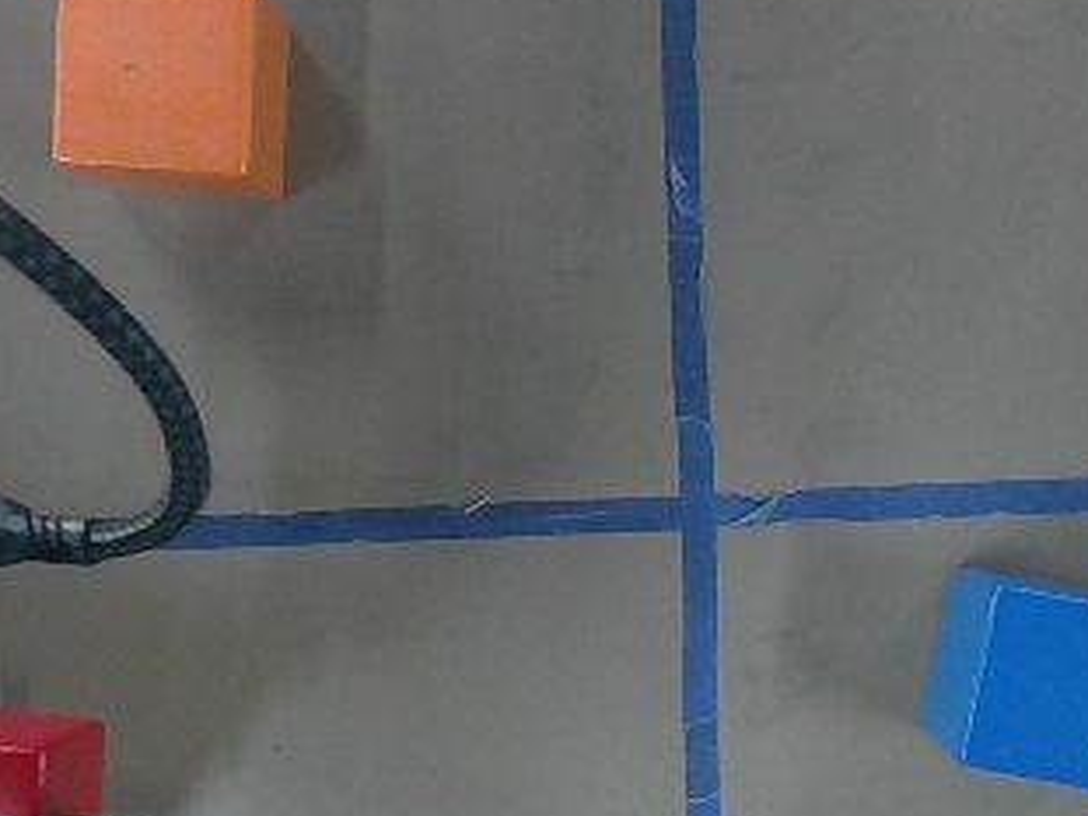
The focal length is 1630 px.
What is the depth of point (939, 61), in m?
0.451
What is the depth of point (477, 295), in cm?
45.9
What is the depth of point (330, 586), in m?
0.469
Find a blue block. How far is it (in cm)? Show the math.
Location: (1047, 688)
Edges: (1028, 775), (1068, 590)
Size in pixels = sqrt((1068 - 1028)^2 + (775 - 590)^2) = 189 px
Actual size: about 4.9 cm
Distance = focal length * actual size / size in pixels = 1630 * 4.9 / 189 = 42.3 cm
